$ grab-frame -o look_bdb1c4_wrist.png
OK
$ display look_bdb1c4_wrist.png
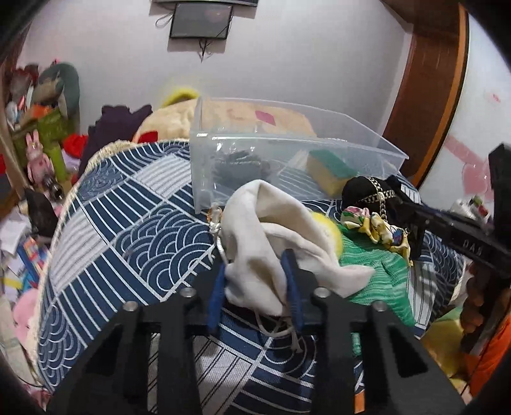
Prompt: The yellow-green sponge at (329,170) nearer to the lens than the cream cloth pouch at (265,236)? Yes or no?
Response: no

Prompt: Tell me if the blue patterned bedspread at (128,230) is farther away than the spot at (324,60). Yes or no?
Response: no

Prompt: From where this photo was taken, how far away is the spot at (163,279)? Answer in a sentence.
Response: The camera sees the spot at (163,279) at a depth of 124 millimetres.

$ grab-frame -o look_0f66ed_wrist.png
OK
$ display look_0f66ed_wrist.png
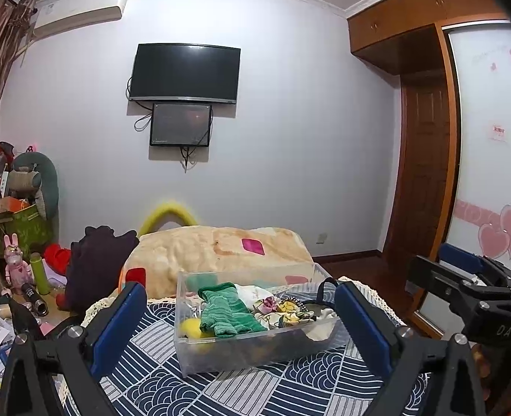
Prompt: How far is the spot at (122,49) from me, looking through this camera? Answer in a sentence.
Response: From the viewpoint of this photo, the spot at (122,49) is 1110 millimetres away.

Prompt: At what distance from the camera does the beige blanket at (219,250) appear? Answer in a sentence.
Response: The beige blanket at (219,250) is at a depth of 776 millimetres.

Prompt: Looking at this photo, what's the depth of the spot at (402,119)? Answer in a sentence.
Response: The spot at (402,119) appears at a camera distance of 1881 millimetres.

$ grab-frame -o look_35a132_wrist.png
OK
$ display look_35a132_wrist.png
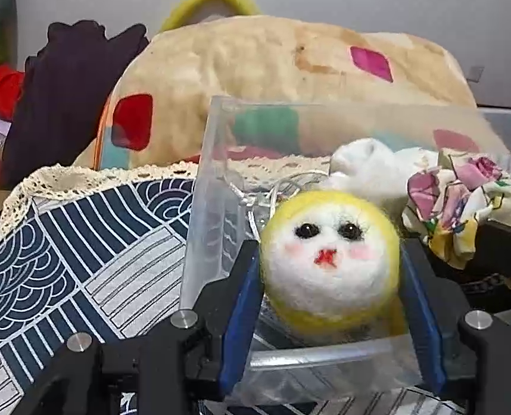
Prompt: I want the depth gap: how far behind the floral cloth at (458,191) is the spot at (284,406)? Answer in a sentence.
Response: The camera's distance to the spot at (284,406) is greater than its distance to the floral cloth at (458,191) by 35 millimetres.

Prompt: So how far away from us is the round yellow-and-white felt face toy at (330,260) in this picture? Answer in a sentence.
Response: From where the picture was taken, the round yellow-and-white felt face toy at (330,260) is about 99 millimetres away.

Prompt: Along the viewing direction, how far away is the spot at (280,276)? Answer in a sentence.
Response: The estimated depth of the spot at (280,276) from the camera is 103 millimetres.

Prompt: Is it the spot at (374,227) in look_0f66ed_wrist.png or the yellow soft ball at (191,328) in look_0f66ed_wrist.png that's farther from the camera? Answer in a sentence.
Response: From the camera's viewpoint, the farther of the spot at (374,227) in look_0f66ed_wrist.png and the yellow soft ball at (191,328) in look_0f66ed_wrist.png is the spot at (374,227) in look_0f66ed_wrist.png.

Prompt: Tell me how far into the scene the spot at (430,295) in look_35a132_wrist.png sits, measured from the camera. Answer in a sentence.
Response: From the look of it, the spot at (430,295) in look_35a132_wrist.png is 82 millimetres from the camera.

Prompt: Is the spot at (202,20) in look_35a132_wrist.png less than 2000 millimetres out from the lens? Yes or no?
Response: yes

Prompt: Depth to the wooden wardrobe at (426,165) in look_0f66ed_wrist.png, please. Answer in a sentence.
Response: The z-distance from the camera to the wooden wardrobe at (426,165) in look_0f66ed_wrist.png is 1661 millimetres.

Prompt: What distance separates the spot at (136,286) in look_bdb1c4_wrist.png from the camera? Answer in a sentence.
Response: The estimated depth of the spot at (136,286) in look_bdb1c4_wrist.png from the camera is 114 millimetres.

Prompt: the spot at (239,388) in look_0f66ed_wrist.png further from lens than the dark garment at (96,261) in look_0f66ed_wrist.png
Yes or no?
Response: no

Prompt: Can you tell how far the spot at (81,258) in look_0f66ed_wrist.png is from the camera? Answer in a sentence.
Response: The picture puts the spot at (81,258) in look_0f66ed_wrist.png at a depth of 599 millimetres.

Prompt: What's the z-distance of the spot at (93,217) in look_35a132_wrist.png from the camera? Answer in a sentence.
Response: Along the camera's viewing axis, the spot at (93,217) in look_35a132_wrist.png is 244 millimetres out.

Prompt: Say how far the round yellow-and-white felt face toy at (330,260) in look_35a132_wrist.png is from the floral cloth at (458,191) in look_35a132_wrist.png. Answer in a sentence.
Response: Going straight from the round yellow-and-white felt face toy at (330,260) in look_35a132_wrist.png to the floral cloth at (458,191) in look_35a132_wrist.png covers 63 millimetres.

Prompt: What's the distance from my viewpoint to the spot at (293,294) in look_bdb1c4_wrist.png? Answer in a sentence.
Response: The estimated depth of the spot at (293,294) in look_bdb1c4_wrist.png from the camera is 79 millimetres.

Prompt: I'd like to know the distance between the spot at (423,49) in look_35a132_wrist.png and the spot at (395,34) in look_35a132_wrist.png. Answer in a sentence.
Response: Measured point to point, the spot at (423,49) in look_35a132_wrist.png and the spot at (395,34) in look_35a132_wrist.png are 87 millimetres apart.

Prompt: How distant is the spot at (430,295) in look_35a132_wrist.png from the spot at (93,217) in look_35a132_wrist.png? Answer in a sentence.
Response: A string stretched from the spot at (93,217) in look_35a132_wrist.png to the spot at (430,295) in look_35a132_wrist.png would measure 227 millimetres.

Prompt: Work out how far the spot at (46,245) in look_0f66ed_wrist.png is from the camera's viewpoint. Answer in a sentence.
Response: The spot at (46,245) in look_0f66ed_wrist.png is at a depth of 1084 millimetres.

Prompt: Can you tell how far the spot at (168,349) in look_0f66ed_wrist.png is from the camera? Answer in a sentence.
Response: The z-distance from the camera to the spot at (168,349) in look_0f66ed_wrist.png is 263 millimetres.

